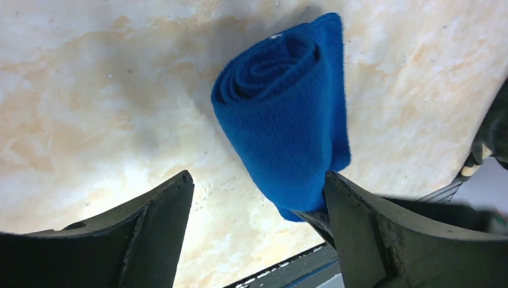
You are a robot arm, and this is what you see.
Q: Is the separation between the blue towel at <279, 98> and the tool tip below 0.03m? True or false?
A: false
